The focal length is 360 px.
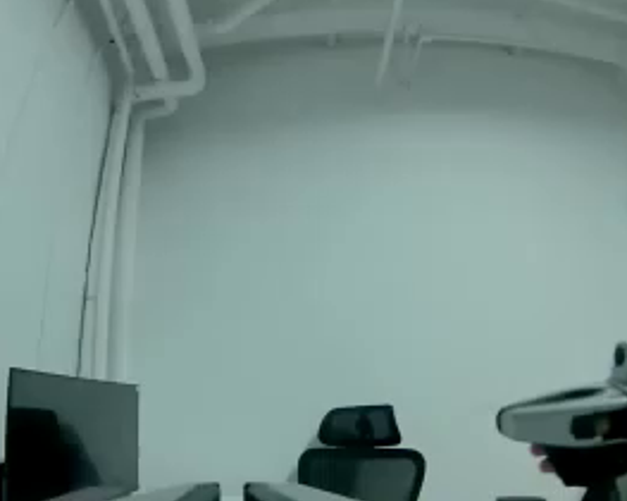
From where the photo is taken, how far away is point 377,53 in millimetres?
2513

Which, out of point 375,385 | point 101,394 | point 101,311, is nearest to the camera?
point 101,394

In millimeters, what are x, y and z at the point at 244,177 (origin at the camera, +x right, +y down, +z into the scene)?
(-370, -408, 1969)

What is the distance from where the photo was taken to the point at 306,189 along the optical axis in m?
1.968

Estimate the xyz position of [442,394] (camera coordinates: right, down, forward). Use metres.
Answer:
(0.617, 0.647, 1.599)

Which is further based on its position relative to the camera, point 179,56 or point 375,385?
point 179,56

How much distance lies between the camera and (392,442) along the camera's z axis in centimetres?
132.8

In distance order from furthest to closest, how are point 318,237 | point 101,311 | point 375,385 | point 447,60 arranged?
point 447,60, point 318,237, point 375,385, point 101,311

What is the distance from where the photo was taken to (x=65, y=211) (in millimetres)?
1164

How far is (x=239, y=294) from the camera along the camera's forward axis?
169.3cm

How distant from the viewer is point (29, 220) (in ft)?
3.076

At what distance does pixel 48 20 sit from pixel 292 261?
150.7cm

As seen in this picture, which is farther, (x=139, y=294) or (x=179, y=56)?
(x=179, y=56)

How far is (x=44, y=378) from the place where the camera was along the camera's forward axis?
61.6 cm

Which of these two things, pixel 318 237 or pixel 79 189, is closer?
pixel 79 189

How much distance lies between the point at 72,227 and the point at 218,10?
1770mm

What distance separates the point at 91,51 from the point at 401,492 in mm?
2360

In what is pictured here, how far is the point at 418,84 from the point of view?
7.887 ft

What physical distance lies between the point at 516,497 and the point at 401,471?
70.0 centimetres

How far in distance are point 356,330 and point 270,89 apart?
1605 millimetres

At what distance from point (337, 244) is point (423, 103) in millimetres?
1191

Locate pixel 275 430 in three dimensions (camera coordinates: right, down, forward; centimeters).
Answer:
(-14.5, 79.2, 146.2)

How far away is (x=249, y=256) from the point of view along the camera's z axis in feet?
5.830
